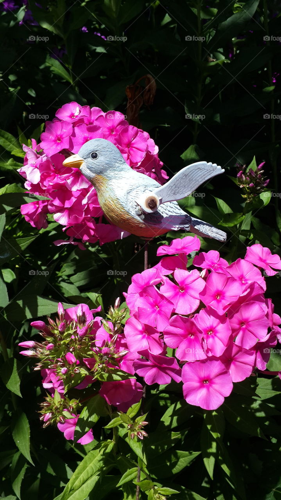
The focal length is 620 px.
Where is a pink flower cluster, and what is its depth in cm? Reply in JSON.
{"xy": [71, 181], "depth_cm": 44.6}
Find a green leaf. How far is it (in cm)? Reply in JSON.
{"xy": [32, 308], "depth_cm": 46.1}
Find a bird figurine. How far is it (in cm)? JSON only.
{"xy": [142, 192], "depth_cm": 39.6}
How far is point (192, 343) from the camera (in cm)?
38.4
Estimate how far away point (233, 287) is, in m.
0.392
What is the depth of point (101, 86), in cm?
59.3
